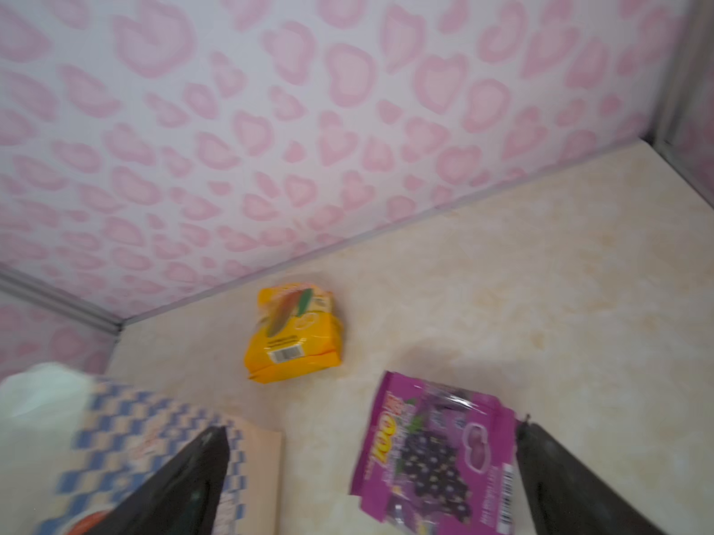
Adding atmospheric haze in post, where far objects fade toward gray, which of the glossy purple grape-print pouch or the yellow packet at pixel x=295, y=343 would fade more toward gray?
=> the yellow packet
If the glossy purple grape-print pouch were stacked directly on top of the yellow packet at pixel x=295, y=343, which way would the glossy purple grape-print pouch have to shift sideways in the image: left or right?
=> left
If the glossy purple grape-print pouch stays put and the yellow packet at pixel x=295, y=343 is nudged so they touch, which way is the yellow packet at pixel x=295, y=343 nudged, right or left, as the camera sees it?
=> right
If you spun the picture half a turn, which of the yellow packet at pixel x=295, y=343 or the glossy purple grape-print pouch would sit higher in the frame?
=> the glossy purple grape-print pouch
Suppose the image is rotated 180 degrees. Which of the glossy purple grape-print pouch or the yellow packet at pixel x=295, y=343 would end up nearer the bottom edge?
=> the yellow packet
